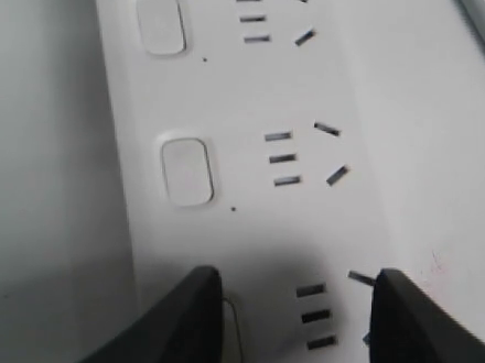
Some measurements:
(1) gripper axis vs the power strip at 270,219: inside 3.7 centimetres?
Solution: yes
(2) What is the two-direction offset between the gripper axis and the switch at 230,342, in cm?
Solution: left by 1.6 centimetres; down by 0.7 centimetres
